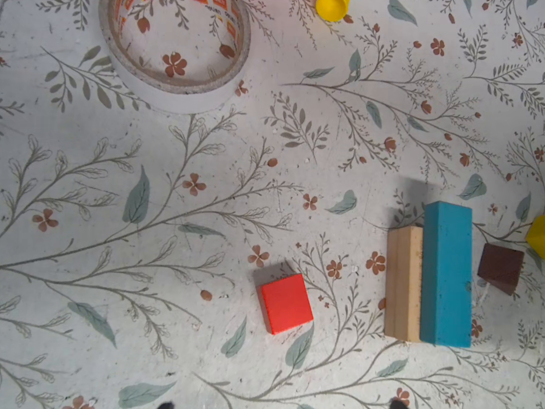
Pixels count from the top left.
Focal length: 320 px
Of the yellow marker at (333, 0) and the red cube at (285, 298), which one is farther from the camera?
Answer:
the yellow marker
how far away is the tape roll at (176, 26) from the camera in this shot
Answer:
22.7cm
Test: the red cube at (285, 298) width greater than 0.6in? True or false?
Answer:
true
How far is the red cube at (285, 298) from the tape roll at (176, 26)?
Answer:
19.2cm
